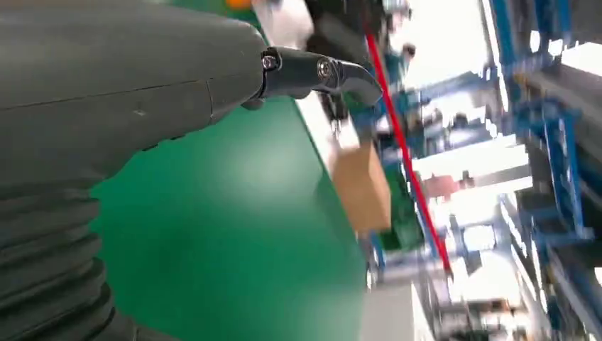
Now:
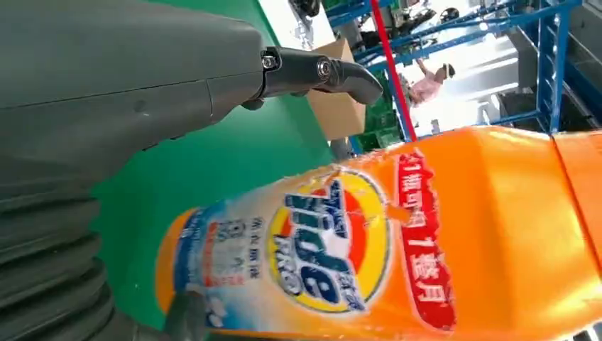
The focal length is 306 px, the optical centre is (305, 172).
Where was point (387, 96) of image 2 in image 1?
[406, 195]
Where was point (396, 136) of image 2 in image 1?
[415, 229]
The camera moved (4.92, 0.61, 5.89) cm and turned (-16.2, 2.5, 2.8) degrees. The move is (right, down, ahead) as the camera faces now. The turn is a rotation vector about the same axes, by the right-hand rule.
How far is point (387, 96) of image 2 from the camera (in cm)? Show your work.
Same point in image 1: (406, 195)
Lens distortion: small
Corrected for the turn = (406, 195) rotated by (16.2, -2.5, -2.8) degrees = (392, 103)
Parallax in y = 103 − 96 = 7 px, too small to triangulate
Depth by eye ≈ 260.9 cm
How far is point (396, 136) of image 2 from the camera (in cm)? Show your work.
Same point in image 1: (415, 229)
Lens distortion: small
Corrected for the turn = (415, 229) rotated by (16.2, -2.5, -2.8) degrees = (400, 137)
Parallax in x = 400 − 396 = 4 px, too small to triangulate
Depth by eye ≈ 278.1 cm
